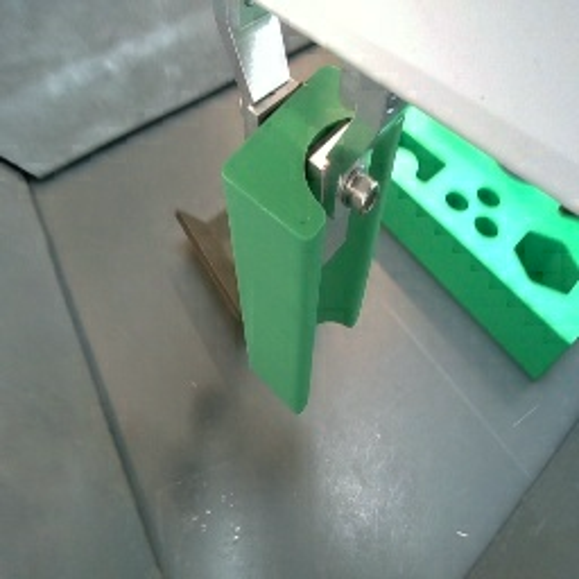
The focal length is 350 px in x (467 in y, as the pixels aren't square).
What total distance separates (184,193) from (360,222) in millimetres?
305

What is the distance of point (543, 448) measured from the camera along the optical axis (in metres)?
0.277

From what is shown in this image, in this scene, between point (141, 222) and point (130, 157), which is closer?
point (141, 222)

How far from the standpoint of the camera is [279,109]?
12.3cm

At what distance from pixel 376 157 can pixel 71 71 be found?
0.454 meters

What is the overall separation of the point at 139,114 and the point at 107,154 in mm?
58

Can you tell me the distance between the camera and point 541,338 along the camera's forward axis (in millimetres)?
281

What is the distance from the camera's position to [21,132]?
415 millimetres

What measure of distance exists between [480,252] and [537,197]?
0.086 meters

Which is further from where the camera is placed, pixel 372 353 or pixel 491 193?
pixel 491 193

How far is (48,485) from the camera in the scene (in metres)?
0.227

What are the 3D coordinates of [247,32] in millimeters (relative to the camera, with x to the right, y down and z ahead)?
(-12, -64, 116)

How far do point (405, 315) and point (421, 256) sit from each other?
54 millimetres

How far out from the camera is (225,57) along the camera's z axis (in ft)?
1.657

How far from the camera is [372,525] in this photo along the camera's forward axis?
25.5 centimetres

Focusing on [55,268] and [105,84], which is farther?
[105,84]

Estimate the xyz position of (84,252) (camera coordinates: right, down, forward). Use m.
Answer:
(-0.213, -0.030, 0.377)

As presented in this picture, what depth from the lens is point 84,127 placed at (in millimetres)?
440

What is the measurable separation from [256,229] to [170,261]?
0.276m

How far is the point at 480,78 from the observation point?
0.197ft

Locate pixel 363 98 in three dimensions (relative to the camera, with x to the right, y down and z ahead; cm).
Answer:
(2.3, -4.2, 10.2)

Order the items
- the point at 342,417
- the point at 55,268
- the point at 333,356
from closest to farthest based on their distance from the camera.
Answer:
the point at 342,417 < the point at 333,356 < the point at 55,268

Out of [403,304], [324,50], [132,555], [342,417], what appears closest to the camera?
[132,555]
